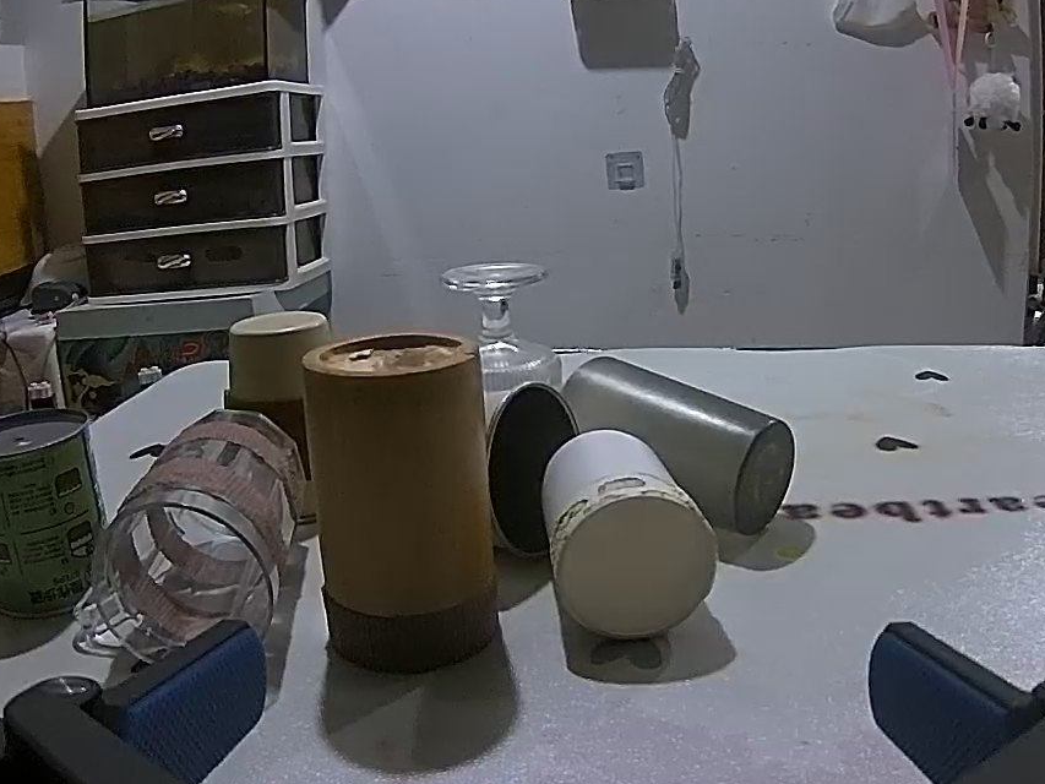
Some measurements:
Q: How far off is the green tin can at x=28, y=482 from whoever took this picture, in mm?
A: About 369 mm.
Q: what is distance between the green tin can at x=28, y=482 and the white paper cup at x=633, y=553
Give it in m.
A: About 0.275 m.
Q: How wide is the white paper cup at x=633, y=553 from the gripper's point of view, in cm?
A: About 6.2 cm.
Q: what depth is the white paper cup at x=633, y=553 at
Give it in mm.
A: About 355 mm.
